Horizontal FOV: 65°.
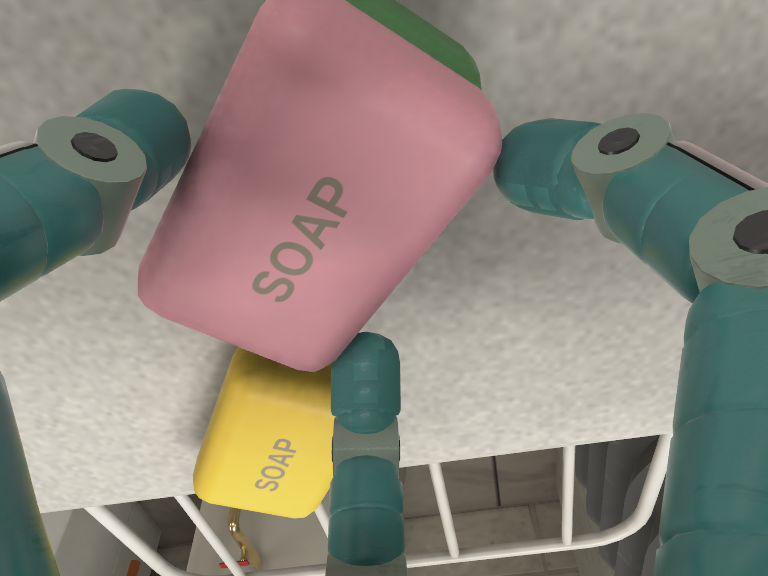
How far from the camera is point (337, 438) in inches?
5.78

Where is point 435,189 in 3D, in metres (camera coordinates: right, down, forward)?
(0.010, -0.019, 0.114)

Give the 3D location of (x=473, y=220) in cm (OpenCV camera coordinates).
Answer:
(2.7, -2.0, 18.1)

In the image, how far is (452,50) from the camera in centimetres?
13.1

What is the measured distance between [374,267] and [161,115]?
0.163 feet

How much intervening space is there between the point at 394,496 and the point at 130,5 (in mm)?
130

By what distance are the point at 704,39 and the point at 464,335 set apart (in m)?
0.113

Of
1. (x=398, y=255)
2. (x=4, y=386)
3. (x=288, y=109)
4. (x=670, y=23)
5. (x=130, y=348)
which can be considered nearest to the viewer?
(x=4, y=386)

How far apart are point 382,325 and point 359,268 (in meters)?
0.084

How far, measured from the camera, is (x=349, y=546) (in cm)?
13.2

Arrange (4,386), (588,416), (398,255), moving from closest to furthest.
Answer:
(4,386)
(398,255)
(588,416)

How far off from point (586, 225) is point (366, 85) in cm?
10.5

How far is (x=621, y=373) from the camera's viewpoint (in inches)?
8.95

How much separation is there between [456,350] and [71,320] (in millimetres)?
133

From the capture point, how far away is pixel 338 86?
0.101m

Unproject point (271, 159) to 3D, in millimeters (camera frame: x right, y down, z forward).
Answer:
(-20, -23, 109)

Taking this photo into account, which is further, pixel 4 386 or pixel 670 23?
pixel 670 23

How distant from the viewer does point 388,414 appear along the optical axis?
150mm

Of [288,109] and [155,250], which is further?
[155,250]

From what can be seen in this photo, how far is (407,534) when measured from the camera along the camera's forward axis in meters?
1.937

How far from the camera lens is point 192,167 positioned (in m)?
0.115

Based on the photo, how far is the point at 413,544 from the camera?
1.908 meters

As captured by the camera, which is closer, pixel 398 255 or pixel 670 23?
pixel 398 255
